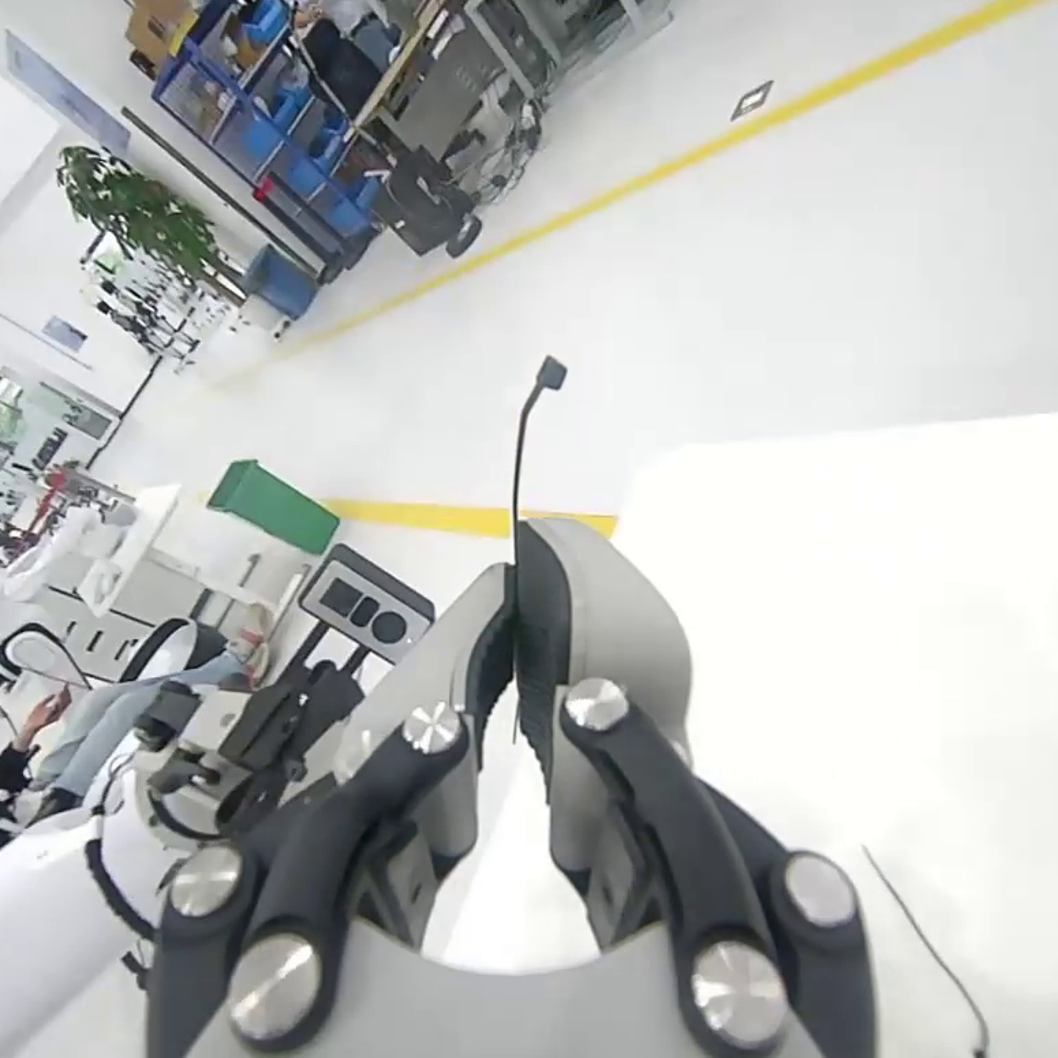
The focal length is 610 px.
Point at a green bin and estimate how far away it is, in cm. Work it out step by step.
Pixel: (250, 492)
Edges: (221, 478), (333, 534)
Size in the image = √((333 - 221)² + (534 - 478)²) = 125 px
Physical size ≈ 49.3 cm
Distance = focal length · physical size / size in the image = 610 · 49.3 / 125 = 240.6 cm
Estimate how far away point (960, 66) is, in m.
1.54
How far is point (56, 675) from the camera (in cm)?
234.4
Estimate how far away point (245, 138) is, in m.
4.18
